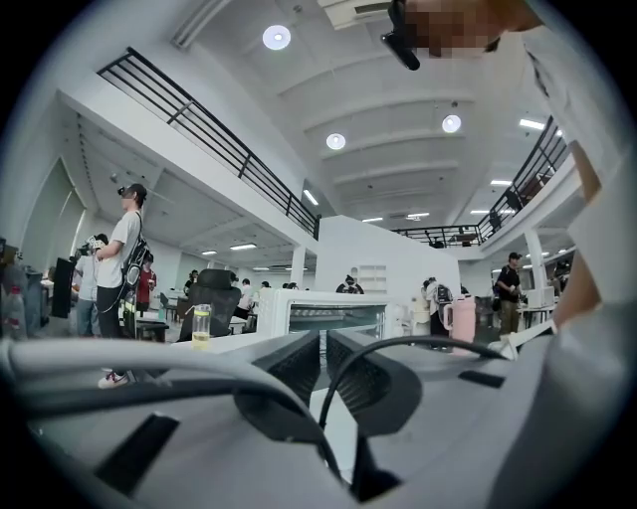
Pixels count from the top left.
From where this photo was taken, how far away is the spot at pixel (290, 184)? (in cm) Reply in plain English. The camera is separated from the spot at pixel (290, 184) by 422.6 cm.
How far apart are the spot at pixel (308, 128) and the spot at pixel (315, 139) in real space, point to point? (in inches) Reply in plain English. The vector from the spot at pixel (308, 128) to the spot at pixel (315, 139) has a length of 19.1 in.
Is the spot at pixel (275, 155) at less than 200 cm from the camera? No
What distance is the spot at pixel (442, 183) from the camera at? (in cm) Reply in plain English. From the lens, the spot at pixel (442, 183) is about 522.5 cm away.
